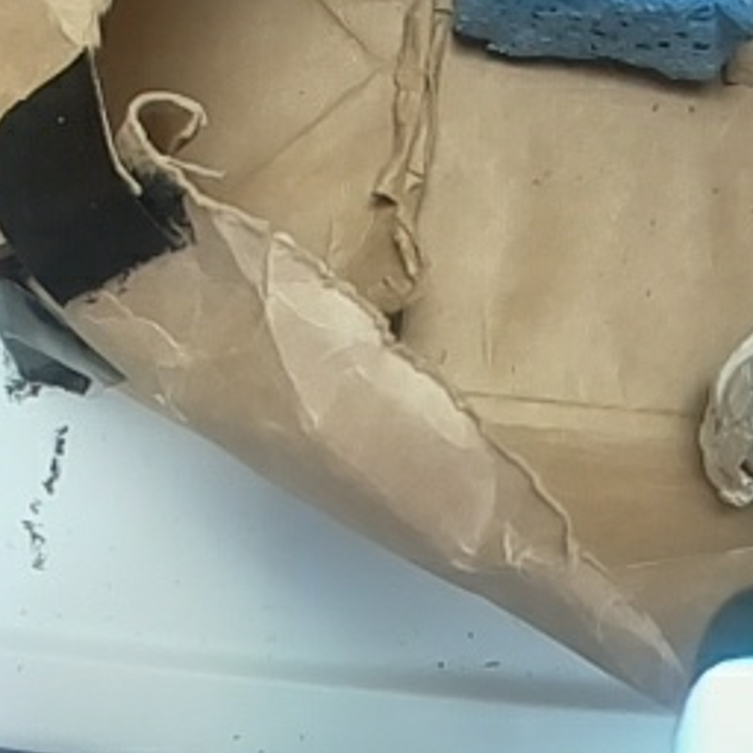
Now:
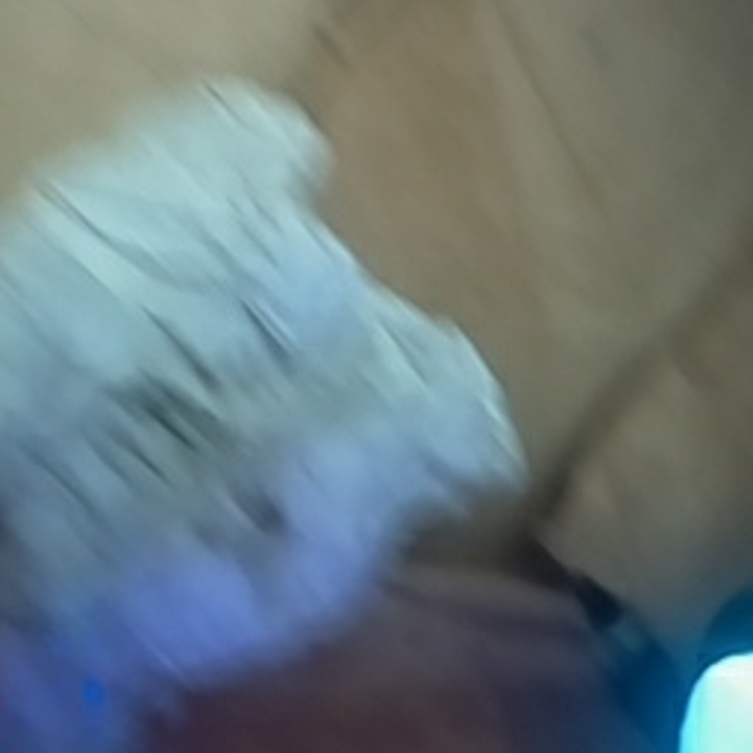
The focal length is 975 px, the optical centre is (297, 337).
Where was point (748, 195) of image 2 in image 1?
out of view
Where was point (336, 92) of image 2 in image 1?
out of view
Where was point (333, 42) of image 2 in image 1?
out of view
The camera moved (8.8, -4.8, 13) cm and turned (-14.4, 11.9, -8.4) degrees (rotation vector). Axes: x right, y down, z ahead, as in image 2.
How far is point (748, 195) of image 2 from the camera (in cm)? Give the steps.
Same point in image 1: out of view, so can't triangulate
Depth by eye ~ 12.0 cm
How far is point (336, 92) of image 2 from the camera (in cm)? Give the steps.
Same point in image 1: out of view, so can't triangulate
Depth by eye ~ 11.5 cm
